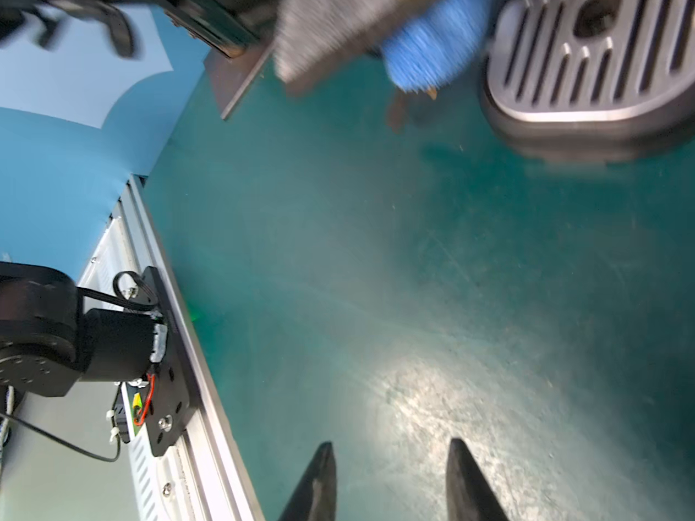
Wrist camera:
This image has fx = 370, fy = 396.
The camera is separated from the fluffy blue cloth at (432, 49) by sixteen centimetres.
For the fingers to line up with the fluffy blue cloth at (432, 49), the hand should shift two centimetres right.
In this camera frame, the fingers aim at the fluffy blue cloth at (432, 49) once they move up.
